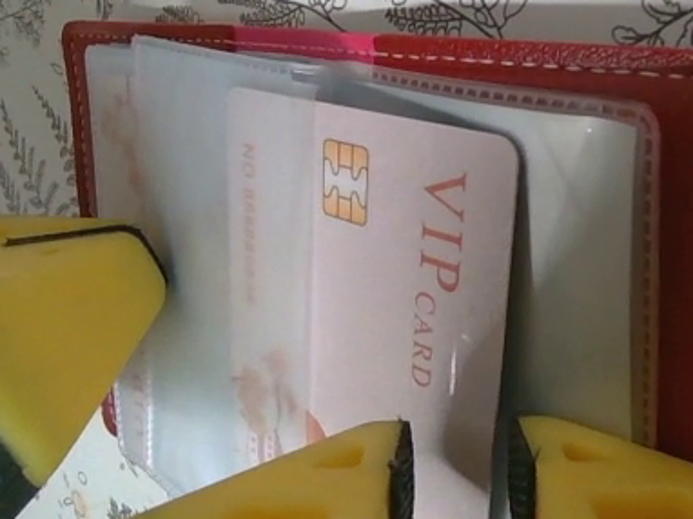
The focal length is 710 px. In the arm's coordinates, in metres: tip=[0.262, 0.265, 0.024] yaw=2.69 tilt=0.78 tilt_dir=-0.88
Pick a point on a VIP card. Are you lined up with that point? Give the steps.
VIP card: pixel (414, 273)
Spot straight below the gripper: (463, 450)
Offset right in the image: about -0.007 m
Offset up in the image: about 0.023 m
Image right, in the arm's axes = (cos(yaw), sin(yaw)) = (cos(2.69), sin(2.69)) = (-0.900, 0.436)
Image up, in the arm's axes = (-sin(yaw), cos(yaw)) = (-0.436, -0.900)
Move = offset right * image right + offset up * image up = -0.007 * (-0.900, 0.436) + 0.023 * (-0.436, -0.900) = (-0.004, -0.024) m
Goal = tip + move = (0.262, 0.265) + (-0.004, -0.024) = (0.258, 0.241) m
Distance to move = sqrt((-0.004)^2 + (-0.024)^2) = 0.024 m
Lined up (within 0.02 m)? 0.024 >= 0.02, so no
